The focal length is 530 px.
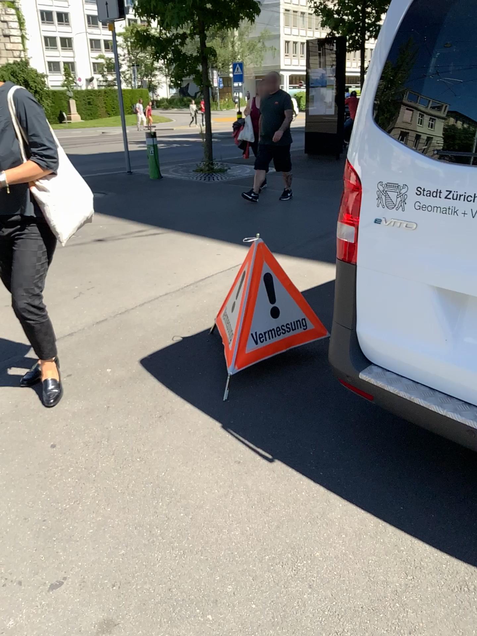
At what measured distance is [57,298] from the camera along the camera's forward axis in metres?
3.81

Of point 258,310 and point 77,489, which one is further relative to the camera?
point 258,310

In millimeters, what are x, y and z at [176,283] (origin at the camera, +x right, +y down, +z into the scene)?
(-465, -243, 3934)

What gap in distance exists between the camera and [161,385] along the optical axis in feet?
8.87

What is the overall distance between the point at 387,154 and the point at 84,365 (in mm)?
1969

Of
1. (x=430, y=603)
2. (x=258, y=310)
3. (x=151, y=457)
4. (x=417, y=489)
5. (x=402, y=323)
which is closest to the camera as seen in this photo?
(x=430, y=603)

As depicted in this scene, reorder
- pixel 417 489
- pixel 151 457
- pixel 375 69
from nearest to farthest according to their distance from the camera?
1. pixel 375 69
2. pixel 417 489
3. pixel 151 457

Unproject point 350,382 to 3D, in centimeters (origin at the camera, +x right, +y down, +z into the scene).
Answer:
(46, 27, 219)

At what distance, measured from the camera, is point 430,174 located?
1.58 metres

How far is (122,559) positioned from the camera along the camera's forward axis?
5.51ft

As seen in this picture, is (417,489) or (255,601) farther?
(417,489)

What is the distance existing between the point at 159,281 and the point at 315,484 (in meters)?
2.35

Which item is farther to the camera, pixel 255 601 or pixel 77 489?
pixel 77 489

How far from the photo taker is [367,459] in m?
2.12

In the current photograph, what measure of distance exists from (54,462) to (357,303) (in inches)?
52.9

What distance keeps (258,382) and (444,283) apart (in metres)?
1.27

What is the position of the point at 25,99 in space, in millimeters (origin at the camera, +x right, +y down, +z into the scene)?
(-888, -897, 2207)

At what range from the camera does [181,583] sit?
159 centimetres

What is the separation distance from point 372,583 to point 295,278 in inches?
111

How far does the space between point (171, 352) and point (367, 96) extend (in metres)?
1.81

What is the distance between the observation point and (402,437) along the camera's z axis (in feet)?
7.41

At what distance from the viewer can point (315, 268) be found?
438 cm

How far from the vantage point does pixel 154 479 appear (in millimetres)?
2031
